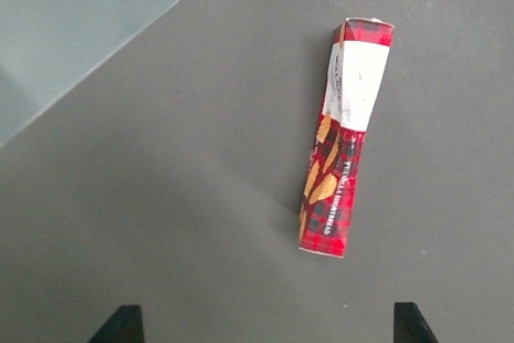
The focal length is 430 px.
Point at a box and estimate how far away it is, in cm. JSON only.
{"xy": [344, 138], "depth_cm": 36.6}
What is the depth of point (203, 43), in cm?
45.5
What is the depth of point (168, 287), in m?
0.519
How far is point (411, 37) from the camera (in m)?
0.450
